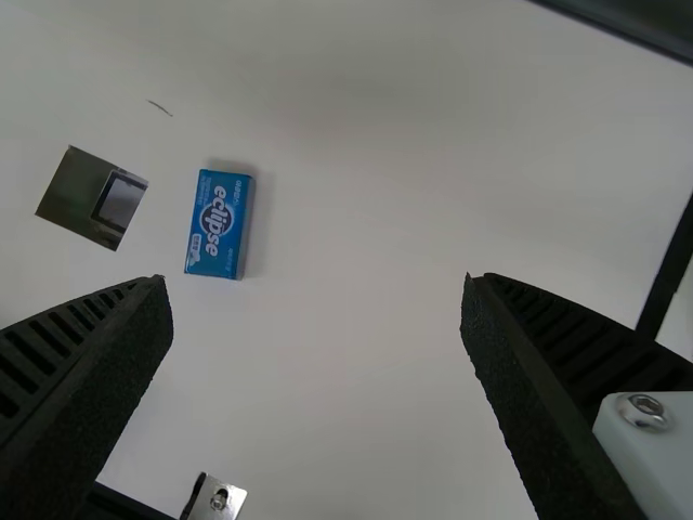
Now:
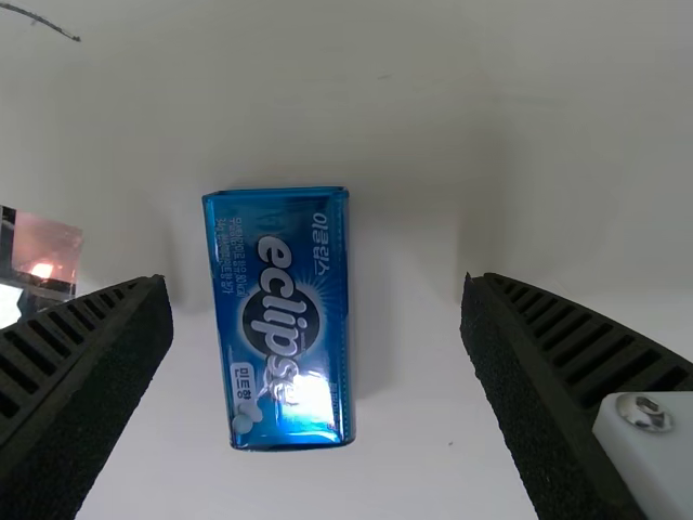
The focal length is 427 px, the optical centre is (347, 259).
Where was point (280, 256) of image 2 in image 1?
[222, 193]
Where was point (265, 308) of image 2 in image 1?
[212, 214]
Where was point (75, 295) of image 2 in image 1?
[137, 210]
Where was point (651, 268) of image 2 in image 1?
[380, 238]
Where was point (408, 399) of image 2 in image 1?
[268, 282]
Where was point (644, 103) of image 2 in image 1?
[376, 171]
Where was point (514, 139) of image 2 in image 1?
[325, 176]
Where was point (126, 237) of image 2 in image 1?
[166, 190]
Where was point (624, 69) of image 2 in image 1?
[368, 157]
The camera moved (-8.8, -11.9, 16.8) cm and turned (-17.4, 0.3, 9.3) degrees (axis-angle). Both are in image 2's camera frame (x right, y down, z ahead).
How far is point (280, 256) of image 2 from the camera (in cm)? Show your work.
Match in image 1: (222, 193)
Lens distortion: small
With the camera's turn undone = (222, 193) rotated by (17.4, -0.3, -9.3) degrees = (187, 74)
Disparity in y = 74 - 256 = -182 px
Pixels from centre = 74 - 259 = -185 px
Depth = (focal length * move down - pixels from centre * move ahead) / disparity = (427 * (-11.9) - (-185) * 16.8) / (-182) = (-5081.3 - (-3108)) / (-182) = -1973.3 / (-182) = 10.8 cm
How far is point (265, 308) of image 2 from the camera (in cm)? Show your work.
Match in image 1: (212, 214)
Lens distortion: small
With the camera's turn undone = (212, 214) rotated by (17.4, -0.3, -9.3) degrees = (182, 100)
Disparity in y = 100 - 308 = -208 px
Pixels from centre = 100 - 259 = -159 px
Depth = (focal length * move down - pixels from centre * move ahead) / disparity = (427 * (-11.9) - (-159) * 16.8) / (-208) = (-5081.3 - (-2671.2)) / (-208) = -2410.1 / (-208) = 11.6 cm
